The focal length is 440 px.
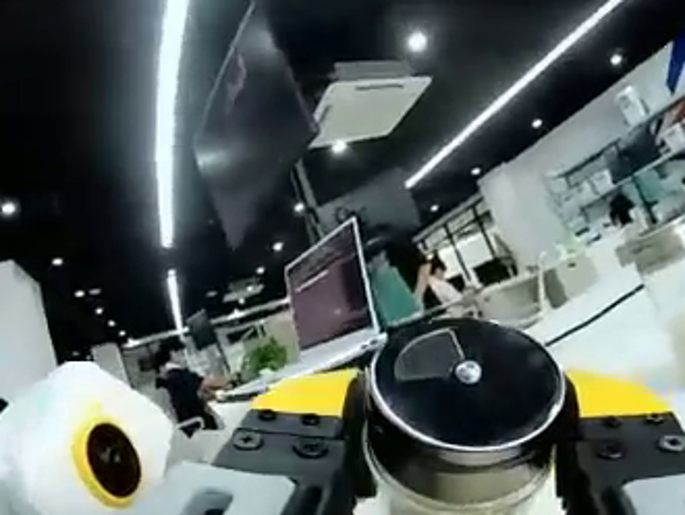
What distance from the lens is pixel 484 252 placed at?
5.524m

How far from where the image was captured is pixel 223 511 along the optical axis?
59 mm

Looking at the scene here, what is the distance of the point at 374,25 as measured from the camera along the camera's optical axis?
3.018m

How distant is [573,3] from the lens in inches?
124.45

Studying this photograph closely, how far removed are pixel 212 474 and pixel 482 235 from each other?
19.007 feet

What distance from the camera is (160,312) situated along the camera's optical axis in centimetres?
658.8

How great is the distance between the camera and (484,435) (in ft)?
0.277

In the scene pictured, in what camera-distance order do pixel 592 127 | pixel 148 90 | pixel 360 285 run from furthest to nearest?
pixel 592 127 → pixel 148 90 → pixel 360 285

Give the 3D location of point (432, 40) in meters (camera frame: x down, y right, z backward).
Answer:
(-1.846, 0.714, -3.355)

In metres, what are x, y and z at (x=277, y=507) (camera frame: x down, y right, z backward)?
(0.039, -0.012, -0.060)

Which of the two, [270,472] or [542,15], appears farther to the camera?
[542,15]

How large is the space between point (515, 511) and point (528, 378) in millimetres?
38

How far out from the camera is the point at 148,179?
3.966 m

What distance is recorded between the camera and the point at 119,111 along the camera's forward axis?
9.703ft

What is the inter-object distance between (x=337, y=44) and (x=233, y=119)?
8.191 ft

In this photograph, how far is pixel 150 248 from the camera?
207.83 inches

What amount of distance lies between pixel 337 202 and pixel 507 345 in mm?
2233

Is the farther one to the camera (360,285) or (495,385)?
(360,285)

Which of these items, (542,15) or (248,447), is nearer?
(248,447)

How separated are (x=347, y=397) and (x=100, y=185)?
439.9 centimetres

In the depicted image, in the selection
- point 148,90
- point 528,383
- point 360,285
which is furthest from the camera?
point 148,90

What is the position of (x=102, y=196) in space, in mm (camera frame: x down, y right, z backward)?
(-471, -2446, -3905)

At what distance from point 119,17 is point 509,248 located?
4.988 meters
